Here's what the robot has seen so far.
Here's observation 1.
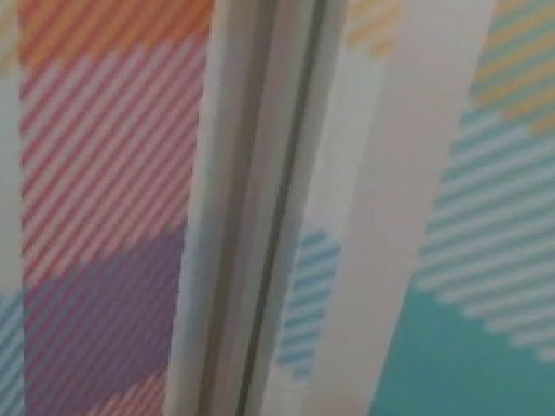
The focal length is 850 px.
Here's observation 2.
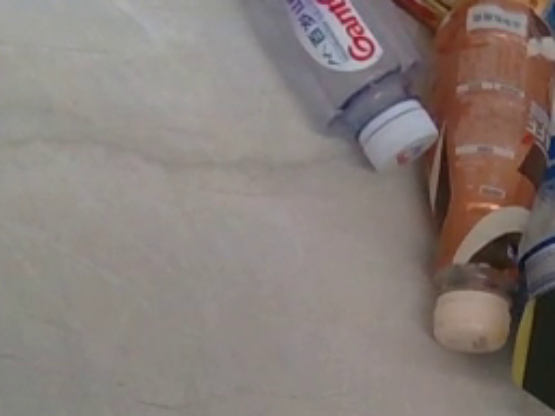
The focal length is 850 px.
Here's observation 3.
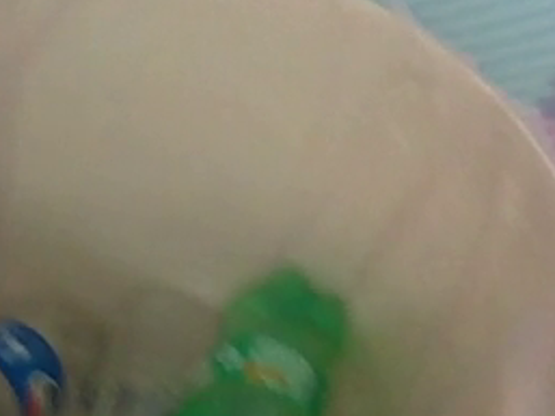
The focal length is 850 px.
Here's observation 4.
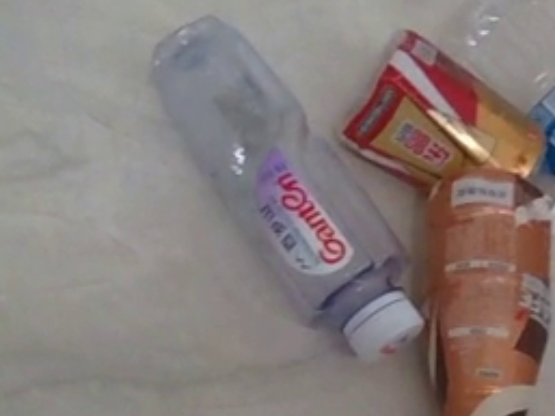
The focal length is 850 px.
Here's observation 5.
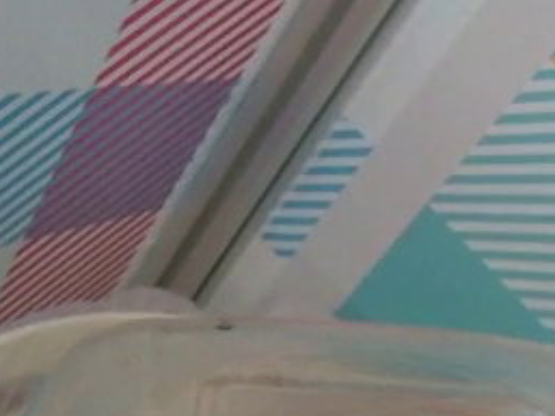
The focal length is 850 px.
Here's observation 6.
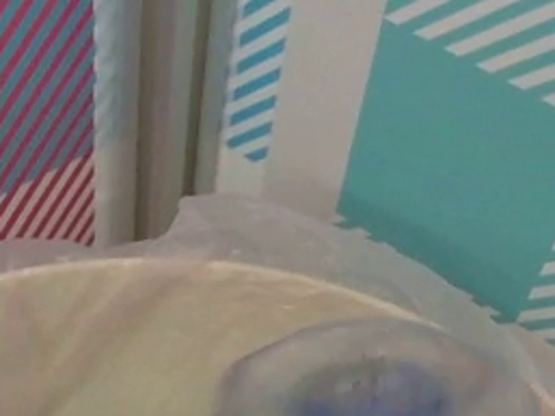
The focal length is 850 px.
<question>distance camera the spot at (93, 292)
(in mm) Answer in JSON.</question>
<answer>{"estimate_mm": 248}</answer>
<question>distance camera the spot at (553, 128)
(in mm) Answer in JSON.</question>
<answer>{"estimate_mm": 279}</answer>
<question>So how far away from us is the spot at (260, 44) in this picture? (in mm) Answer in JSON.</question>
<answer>{"estimate_mm": 344}</answer>
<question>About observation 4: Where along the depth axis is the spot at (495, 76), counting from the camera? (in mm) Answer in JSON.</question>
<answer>{"estimate_mm": 466}</answer>
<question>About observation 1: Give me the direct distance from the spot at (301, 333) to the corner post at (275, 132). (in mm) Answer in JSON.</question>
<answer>{"estimate_mm": 113}</answer>
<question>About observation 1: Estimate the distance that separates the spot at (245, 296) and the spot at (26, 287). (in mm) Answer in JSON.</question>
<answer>{"estimate_mm": 115}</answer>
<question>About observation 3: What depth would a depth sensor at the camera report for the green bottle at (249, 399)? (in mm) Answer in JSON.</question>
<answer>{"estimate_mm": 342}</answer>
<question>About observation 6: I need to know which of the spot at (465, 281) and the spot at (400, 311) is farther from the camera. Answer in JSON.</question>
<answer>{"estimate": "spot at (465, 281)"}</answer>
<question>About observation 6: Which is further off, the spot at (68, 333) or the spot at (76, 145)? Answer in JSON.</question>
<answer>{"estimate": "spot at (76, 145)"}</answer>
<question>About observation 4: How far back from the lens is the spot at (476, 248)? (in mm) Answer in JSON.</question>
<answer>{"estimate_mm": 370}</answer>
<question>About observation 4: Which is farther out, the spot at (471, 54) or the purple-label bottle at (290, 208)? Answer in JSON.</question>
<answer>{"estimate": "spot at (471, 54)"}</answer>
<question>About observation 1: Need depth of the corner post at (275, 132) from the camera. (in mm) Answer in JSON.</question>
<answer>{"estimate_mm": 368}</answer>
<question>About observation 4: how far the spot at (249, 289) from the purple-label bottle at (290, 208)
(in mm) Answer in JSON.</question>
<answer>{"estimate_mm": 50}</answer>
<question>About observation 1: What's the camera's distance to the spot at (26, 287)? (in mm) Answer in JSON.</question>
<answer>{"estimate_mm": 333}</answer>
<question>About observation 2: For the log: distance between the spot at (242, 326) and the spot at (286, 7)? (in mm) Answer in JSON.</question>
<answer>{"estimate_mm": 141}</answer>
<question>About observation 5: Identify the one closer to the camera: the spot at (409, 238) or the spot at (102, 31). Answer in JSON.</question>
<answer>{"estimate": "spot at (102, 31)"}</answer>
